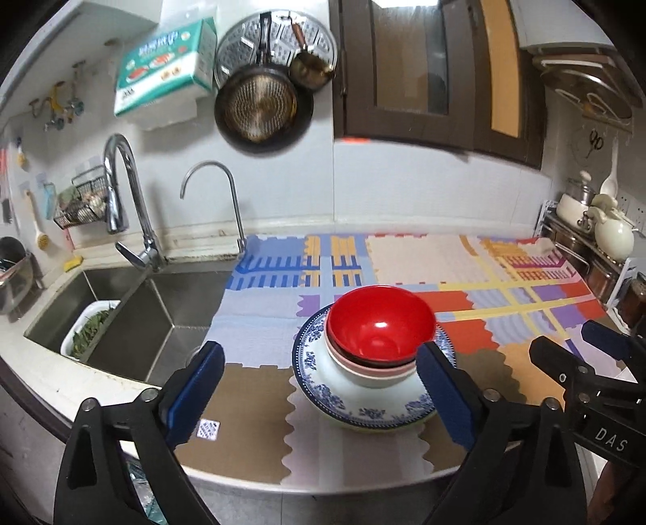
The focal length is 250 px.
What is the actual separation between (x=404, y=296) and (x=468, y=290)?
24.2 cm

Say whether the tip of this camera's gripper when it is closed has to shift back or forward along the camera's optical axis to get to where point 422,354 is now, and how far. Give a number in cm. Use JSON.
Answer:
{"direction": "back", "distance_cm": 2.8}

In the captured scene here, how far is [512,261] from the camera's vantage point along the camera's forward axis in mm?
520

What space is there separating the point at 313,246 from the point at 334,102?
1.205 ft

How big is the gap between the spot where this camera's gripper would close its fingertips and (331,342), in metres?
0.114

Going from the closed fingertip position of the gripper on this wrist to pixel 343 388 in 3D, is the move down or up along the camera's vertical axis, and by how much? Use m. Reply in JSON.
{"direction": "down", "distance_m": 0.094}

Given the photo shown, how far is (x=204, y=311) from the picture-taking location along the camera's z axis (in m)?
0.609

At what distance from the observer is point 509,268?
0.492 meters

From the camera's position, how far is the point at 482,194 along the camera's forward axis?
0.562m

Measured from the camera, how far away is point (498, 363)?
0.922ft

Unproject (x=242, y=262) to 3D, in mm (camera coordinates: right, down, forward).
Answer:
(-169, -27, 518)

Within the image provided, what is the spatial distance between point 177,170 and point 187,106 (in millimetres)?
185

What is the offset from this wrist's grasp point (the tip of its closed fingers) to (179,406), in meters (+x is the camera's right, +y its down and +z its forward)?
(-0.046, 0.009, -0.067)

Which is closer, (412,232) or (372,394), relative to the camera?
(372,394)

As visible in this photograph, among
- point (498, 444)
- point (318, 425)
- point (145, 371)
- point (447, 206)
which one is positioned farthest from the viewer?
point (447, 206)

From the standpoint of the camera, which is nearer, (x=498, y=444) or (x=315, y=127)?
(x=498, y=444)

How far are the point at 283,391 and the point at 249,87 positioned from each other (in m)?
0.549

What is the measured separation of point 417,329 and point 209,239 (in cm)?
56.0

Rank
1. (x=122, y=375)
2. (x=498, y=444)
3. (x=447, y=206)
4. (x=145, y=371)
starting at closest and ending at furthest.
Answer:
(x=498, y=444) < (x=122, y=375) < (x=145, y=371) < (x=447, y=206)

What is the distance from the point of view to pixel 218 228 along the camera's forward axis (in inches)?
24.01

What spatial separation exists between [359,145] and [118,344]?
71.1cm

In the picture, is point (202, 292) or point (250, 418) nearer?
point (250, 418)

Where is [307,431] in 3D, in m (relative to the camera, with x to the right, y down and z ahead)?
(-0.014, 0.171, 0.234)

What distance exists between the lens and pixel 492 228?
0.605 metres

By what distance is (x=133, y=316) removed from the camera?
0.471 metres

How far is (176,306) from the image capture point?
1.982 ft

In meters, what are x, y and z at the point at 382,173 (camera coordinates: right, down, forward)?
(0.150, -0.244, 0.544)
